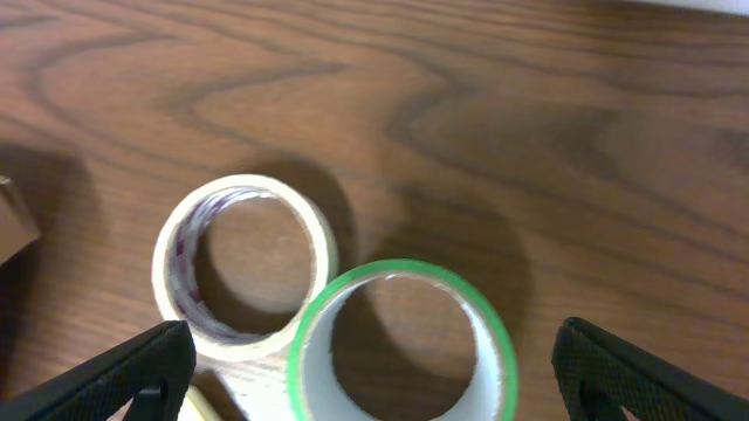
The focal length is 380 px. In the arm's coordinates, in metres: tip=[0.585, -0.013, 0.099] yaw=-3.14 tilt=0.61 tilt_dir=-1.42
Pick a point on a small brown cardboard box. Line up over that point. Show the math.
Small brown cardboard box: at (19, 233)
Where the gripper would land: (392, 310)
Gap right in the picture: about -0.215 m
Gap up in the picture: about 0.039 m
Picture right, in the arm's axes = (cos(yaw), sin(yaw)) = (cos(-3.14), sin(-3.14)) = (-1.000, -0.002)
Picture up, in the arm's axes = (-sin(yaw), cos(yaw)) = (0.002, -1.000)
Move = gap right * picture right + gap up * picture up = -0.215 * (-1.000, -0.002) + 0.039 * (0.002, -1.000) = (0.215, -0.039) m
Goal = tip + move = (0.585, -0.013) + (0.215, -0.039) = (0.800, -0.052) m
Length of the move = sqrt(0.215^2 + (-0.039)^2) = 0.219 m
Lined up to begin with (within 0.02 m)? 0.219 >= 0.02, so no
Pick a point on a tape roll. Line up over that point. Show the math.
Tape roll: at (321, 401)
Where the gripper would land: (392, 310)
Gap right in the picture: about -0.030 m
Gap up in the picture: about -0.038 m
Picture right, in the arm's axes = (cos(yaw), sin(yaw)) = (cos(-3.14), sin(-3.14)) = (-1.000, -0.002)
Picture up, in the arm's axes = (-sin(yaw), cos(yaw)) = (0.002, -1.000)
Move = gap right * picture right + gap up * picture up = -0.030 * (-1.000, -0.002) + (-0.038) * (0.002, -1.000) = (0.030, 0.038) m
Goal = tip + move = (0.585, -0.013) + (0.030, 0.038) = (0.615, 0.025) m
Length of the move = sqrt(0.030^2 + 0.038^2) = 0.048 m
Lined up to begin with (within 0.02 m)? 0.048 >= 0.02, so no
